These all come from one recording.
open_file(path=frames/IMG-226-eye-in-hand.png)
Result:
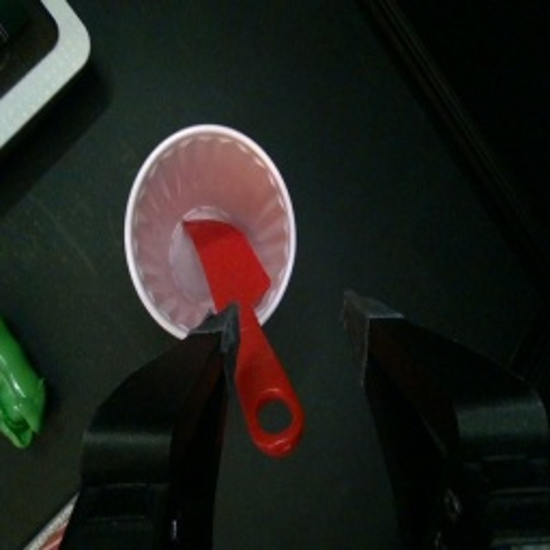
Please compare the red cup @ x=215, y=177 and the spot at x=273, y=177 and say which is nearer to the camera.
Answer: The spot at x=273, y=177.
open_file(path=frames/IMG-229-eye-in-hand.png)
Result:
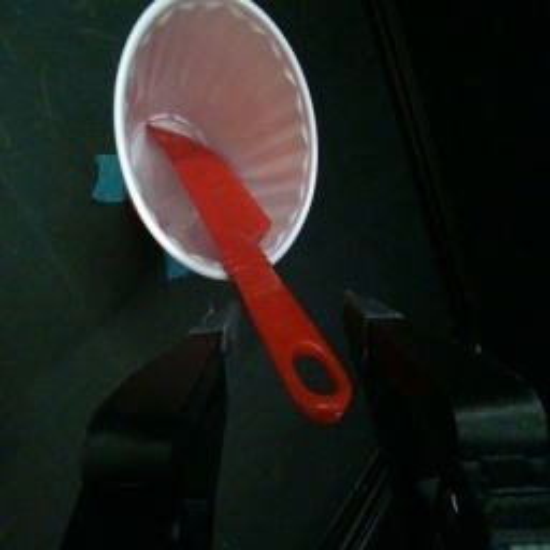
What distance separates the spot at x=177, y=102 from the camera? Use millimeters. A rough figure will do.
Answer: 223 millimeters.
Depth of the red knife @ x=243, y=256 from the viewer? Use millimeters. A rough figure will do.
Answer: 156 millimeters.
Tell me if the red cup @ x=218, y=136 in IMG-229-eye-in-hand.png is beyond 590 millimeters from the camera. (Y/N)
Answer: N.
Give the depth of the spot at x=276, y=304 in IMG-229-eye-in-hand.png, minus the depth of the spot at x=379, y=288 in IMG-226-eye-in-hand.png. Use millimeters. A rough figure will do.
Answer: -208 millimeters.
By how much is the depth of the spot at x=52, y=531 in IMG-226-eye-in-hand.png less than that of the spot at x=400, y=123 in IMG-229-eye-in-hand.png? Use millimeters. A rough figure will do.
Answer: 147 millimeters.
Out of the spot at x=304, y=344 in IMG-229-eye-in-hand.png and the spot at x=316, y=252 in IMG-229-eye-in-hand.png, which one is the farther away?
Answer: The spot at x=316, y=252 in IMG-229-eye-in-hand.png.
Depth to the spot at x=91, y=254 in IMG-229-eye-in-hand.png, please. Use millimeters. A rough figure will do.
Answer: 222 millimeters.
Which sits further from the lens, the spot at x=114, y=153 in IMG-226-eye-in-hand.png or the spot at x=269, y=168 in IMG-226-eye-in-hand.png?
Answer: The spot at x=114, y=153 in IMG-226-eye-in-hand.png.
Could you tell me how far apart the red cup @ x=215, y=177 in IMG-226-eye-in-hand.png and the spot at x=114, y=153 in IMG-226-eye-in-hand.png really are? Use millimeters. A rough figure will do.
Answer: 113 millimeters.
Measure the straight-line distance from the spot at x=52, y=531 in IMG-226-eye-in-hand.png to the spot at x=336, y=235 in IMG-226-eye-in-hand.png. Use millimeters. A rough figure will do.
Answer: 294 millimeters.
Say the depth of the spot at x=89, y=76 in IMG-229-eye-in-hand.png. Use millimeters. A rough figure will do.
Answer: 222 millimeters.
